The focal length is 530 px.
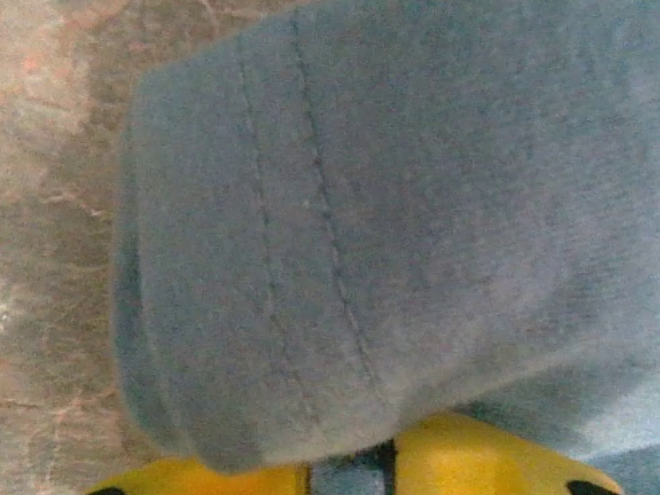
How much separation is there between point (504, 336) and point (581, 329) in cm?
1.1

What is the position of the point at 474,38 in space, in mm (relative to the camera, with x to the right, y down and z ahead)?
(18, -26, 64)

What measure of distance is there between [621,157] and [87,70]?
0.07 meters

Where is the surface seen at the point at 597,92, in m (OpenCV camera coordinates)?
(0.034, -0.019, 0.064)

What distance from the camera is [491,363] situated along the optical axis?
7.4 cm

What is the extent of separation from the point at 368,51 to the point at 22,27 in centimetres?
4.1

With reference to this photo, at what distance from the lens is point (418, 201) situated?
0.214 ft

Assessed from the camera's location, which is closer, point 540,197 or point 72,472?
point 540,197

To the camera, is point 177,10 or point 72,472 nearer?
point 177,10

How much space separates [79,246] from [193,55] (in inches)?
1.19

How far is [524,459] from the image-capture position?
7.3cm

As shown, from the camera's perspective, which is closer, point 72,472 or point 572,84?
point 572,84

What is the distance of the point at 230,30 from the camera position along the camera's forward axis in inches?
2.63

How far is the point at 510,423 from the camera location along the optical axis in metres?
0.08

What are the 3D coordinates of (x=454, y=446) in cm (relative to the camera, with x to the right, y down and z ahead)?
(1.8, 2.8, 7.5)

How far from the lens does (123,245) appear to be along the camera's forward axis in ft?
0.23

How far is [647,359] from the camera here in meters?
0.07

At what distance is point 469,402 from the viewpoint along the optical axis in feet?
0.27

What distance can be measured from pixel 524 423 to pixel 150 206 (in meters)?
0.07

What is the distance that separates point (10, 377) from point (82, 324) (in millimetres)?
13

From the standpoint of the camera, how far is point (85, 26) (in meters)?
0.06
